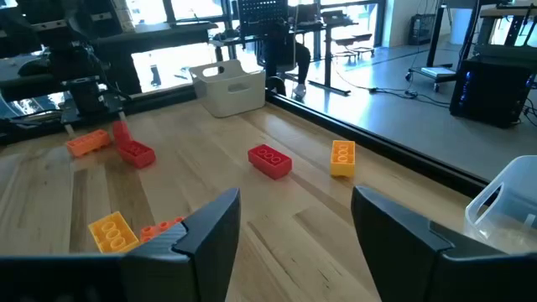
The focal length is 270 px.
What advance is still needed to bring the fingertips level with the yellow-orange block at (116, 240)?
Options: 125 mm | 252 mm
125 mm
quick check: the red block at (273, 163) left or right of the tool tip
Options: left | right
left
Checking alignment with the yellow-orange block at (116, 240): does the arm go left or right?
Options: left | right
left
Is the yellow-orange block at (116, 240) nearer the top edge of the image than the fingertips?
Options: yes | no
no
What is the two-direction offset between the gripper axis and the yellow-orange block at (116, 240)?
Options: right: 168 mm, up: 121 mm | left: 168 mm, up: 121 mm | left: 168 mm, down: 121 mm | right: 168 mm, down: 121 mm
left: 168 mm, down: 121 mm
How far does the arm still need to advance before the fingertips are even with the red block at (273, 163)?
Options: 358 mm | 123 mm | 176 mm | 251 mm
251 mm
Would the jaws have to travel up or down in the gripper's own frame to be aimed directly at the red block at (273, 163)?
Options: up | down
down
